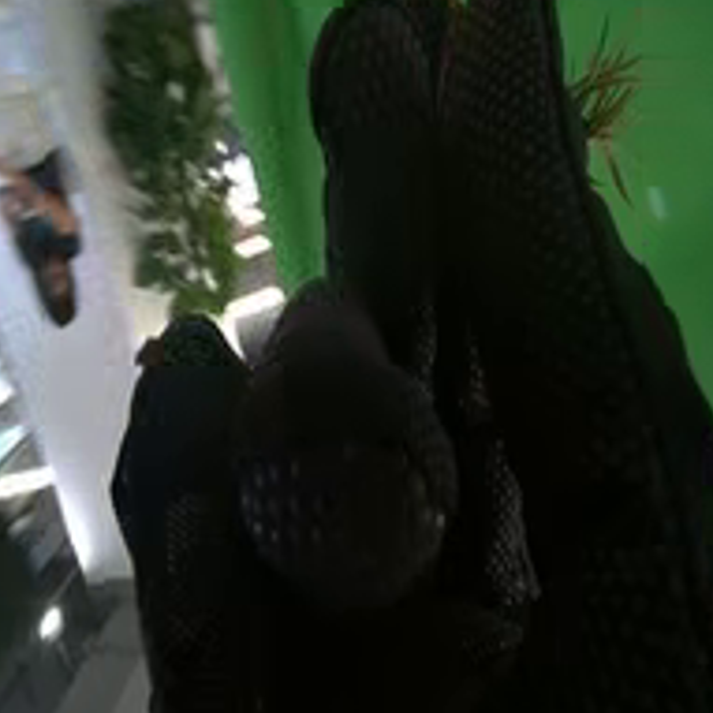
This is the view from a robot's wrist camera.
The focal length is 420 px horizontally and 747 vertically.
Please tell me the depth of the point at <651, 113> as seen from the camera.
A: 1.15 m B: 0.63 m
A

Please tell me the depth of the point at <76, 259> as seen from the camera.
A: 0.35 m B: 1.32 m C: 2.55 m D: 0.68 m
C

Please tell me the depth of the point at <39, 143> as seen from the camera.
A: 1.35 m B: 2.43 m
B

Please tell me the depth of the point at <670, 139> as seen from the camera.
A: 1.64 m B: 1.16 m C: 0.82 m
B

